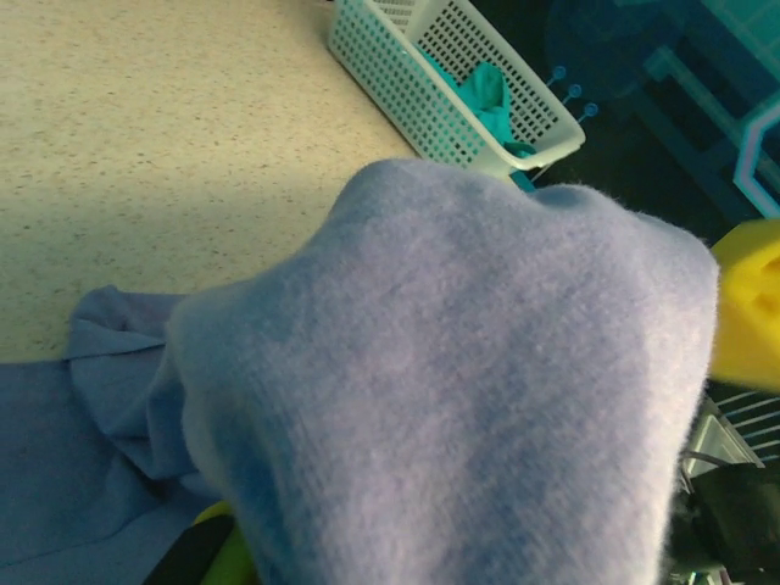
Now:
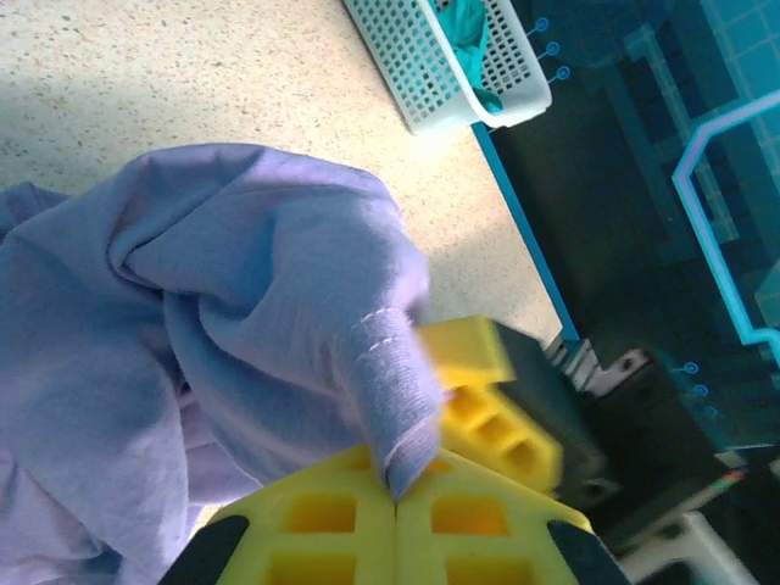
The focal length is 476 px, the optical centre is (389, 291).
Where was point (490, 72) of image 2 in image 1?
[519, 126]
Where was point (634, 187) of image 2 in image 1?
[694, 200]
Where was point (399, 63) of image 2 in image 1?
[426, 135]
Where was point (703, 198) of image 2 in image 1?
[776, 194]
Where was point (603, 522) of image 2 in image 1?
moved
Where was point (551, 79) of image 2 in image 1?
[580, 118]
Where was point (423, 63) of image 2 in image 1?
[447, 129]
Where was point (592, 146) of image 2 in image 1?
[639, 170]
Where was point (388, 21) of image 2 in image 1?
[409, 101]
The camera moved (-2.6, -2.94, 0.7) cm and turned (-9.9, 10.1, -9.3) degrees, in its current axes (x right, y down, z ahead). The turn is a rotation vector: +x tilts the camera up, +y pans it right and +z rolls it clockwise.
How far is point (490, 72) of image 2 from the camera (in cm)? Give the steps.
In image 1: (519, 126)
Lens distortion: small
With the camera's turn undone = (519, 126) rotated by (9.9, -10.1, 9.3) degrees = (471, 54)
Parallax in x = 471 - 490 = -19 px
Pixels from centre = 471 - 389 = 82 px
Depth = (focal length * move right - pixels from centre * move ahead) / parallax = (476 * (-2.6) - 82 * 0.7) / (-19) = (-1237.6 - 57.4) / (-19) = -1295 / (-19) = 68.2 cm
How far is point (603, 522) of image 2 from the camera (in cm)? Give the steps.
In image 1: it moved, so can't triangulate
Depth by eye ≈ 14.0 cm
